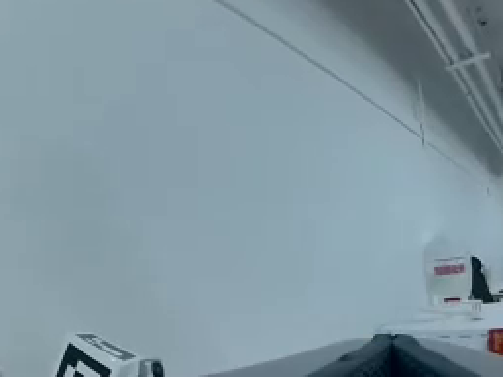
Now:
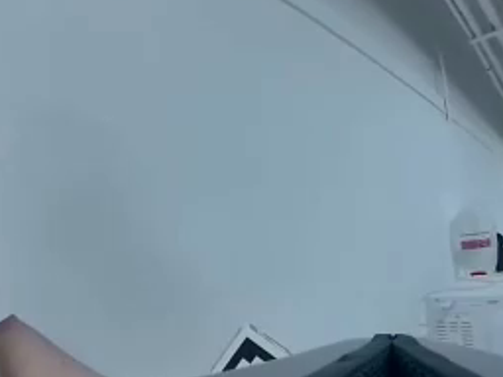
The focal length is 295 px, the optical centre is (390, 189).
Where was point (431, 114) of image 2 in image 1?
[406, 139]
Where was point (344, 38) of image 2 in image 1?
[316, 63]
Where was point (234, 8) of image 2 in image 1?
[203, 32]
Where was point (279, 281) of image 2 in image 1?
[236, 309]
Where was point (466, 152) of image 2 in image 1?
[443, 177]
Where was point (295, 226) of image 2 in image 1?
[255, 253]
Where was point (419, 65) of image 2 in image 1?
[395, 91]
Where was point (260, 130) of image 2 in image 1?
[221, 154]
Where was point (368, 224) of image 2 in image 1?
[334, 251]
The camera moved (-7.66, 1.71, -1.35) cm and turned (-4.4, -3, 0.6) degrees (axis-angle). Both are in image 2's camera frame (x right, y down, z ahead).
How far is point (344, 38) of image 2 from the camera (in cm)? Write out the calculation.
In image 1: (316, 63)
Lens distortion: too large to triangulate
Depth: about 137.0 cm
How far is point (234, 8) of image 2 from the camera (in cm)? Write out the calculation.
In image 1: (203, 32)
Lens distortion: too large to triangulate
Depth: about 86.5 cm
